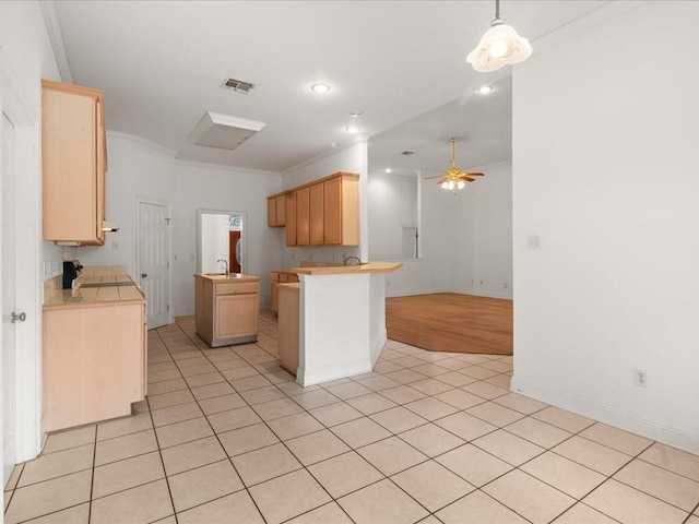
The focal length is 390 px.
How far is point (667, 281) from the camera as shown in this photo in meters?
2.45

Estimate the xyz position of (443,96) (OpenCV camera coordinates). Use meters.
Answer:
(1.02, -1.79, 4.22)

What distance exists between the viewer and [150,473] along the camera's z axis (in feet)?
7.07

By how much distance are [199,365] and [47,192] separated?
2.25 m

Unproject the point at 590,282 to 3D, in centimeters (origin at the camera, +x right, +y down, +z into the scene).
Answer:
(175, 15, 283)

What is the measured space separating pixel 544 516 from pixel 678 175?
84.0 inches

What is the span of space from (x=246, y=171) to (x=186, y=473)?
6.47 m

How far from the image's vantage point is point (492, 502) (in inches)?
74.7

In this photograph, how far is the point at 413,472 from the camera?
7.06 feet

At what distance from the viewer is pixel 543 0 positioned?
2631 mm

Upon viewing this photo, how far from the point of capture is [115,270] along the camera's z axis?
216 inches

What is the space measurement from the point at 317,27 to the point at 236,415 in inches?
118

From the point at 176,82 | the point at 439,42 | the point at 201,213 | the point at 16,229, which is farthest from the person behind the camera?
the point at 201,213

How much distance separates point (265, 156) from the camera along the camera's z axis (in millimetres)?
6812

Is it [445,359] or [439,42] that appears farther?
[445,359]

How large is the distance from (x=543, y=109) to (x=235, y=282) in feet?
12.4

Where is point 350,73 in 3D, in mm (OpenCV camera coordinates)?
(5, -1794, 3703)

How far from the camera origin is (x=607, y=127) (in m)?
2.71

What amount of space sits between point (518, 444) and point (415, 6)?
3.00 m

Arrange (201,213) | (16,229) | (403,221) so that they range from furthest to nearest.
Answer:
1. (403,221)
2. (201,213)
3. (16,229)

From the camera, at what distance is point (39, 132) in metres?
2.42

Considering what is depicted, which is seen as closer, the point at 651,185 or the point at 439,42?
the point at 651,185

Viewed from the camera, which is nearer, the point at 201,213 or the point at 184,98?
the point at 184,98
